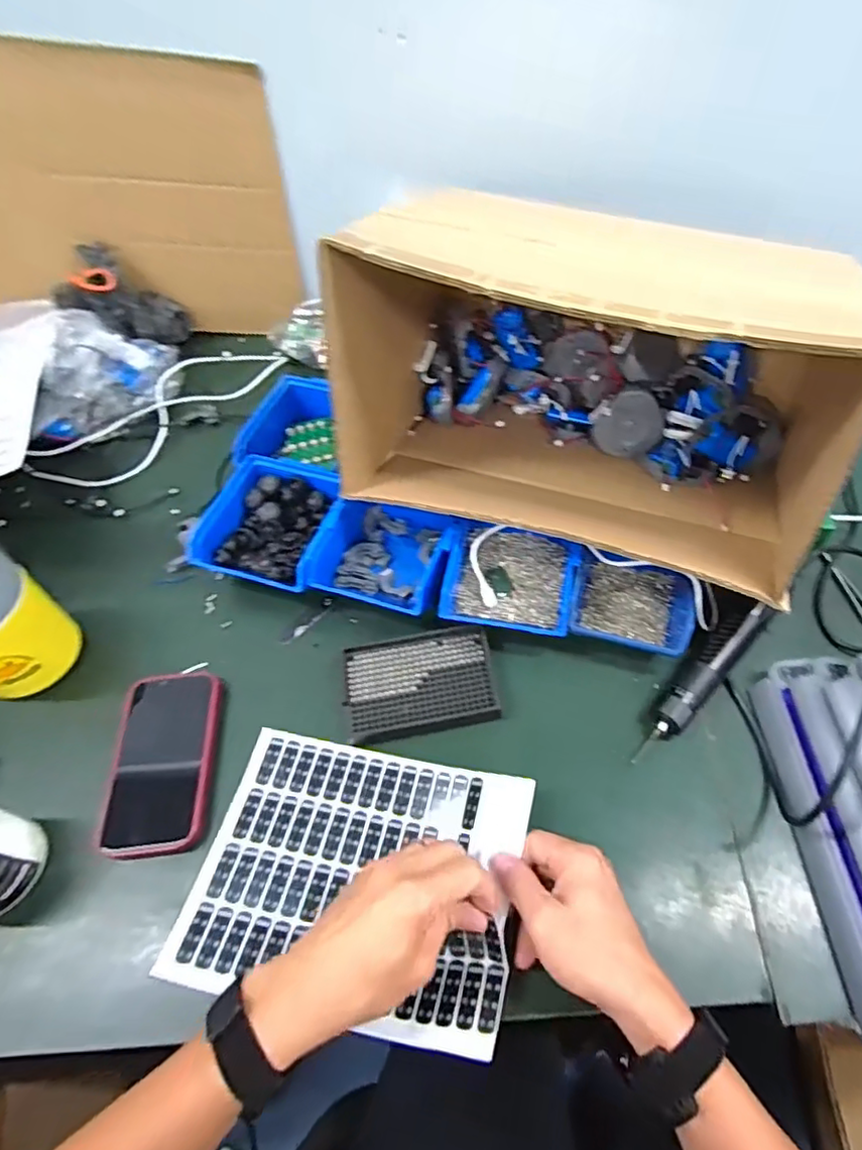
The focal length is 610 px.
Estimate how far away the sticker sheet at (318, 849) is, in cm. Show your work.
Edges: (167, 935), (504, 1005)
True size parallel to the image plane ≈ 26.3 cm
Size in pixels = √((504 − 167)² + (1005 − 935)²) = 344 px
Distance from the camera = focal length × true size / size in pixels = 610 × 26.3 / 344 = 46.6 cm
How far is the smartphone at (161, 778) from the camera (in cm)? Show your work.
Edges: (178, 673), (148, 858)
True size parallel to the image plane ≈ 15.9 cm
Size in pixels = √((178 − 148)² + (858 − 673)²) = 187 px
Distance from the camera = focal length × true size / size in pixels = 610 × 15.9 / 187 = 51.9 cm
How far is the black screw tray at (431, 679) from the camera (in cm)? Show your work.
Edges: (344, 699), (492, 670)
True size parallel to the image plane ≈ 13.7 cm
Size in pixels = √((492 − 344)² + (699 − 670)²) = 151 px
Distance from the camera = focal length × true size / size in pixels = 610 × 13.7 / 151 = 55.3 cm
